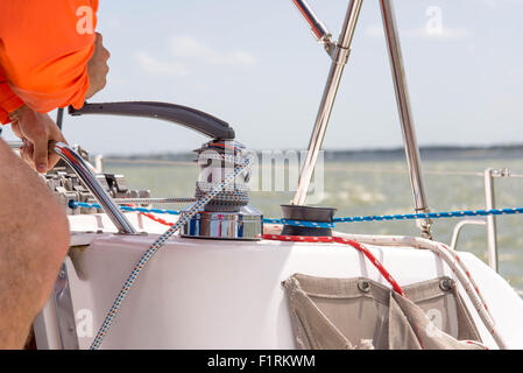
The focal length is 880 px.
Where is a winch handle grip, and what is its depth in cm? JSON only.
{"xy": [163, 114], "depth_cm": 146.9}
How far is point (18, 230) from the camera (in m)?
1.188
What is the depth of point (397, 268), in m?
1.401
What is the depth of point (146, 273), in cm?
132.8
